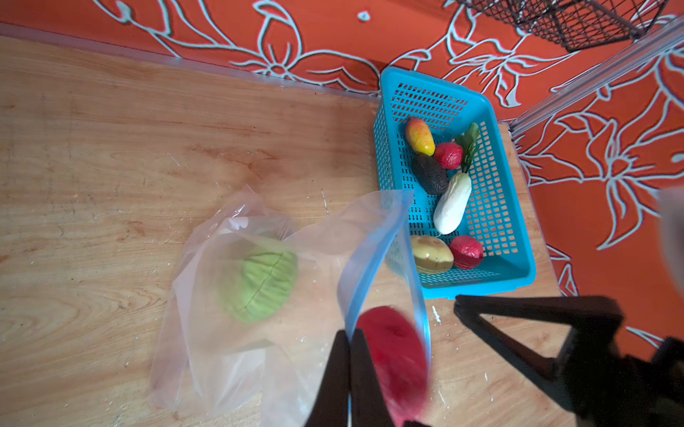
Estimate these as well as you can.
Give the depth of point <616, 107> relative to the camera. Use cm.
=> 54.5 centimeters.
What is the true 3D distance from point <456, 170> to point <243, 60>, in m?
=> 0.473 meters.
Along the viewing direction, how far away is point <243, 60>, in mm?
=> 426 millimeters.
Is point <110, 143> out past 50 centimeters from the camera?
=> No.
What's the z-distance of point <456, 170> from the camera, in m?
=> 0.534 meters.
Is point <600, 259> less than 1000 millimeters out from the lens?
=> Yes.
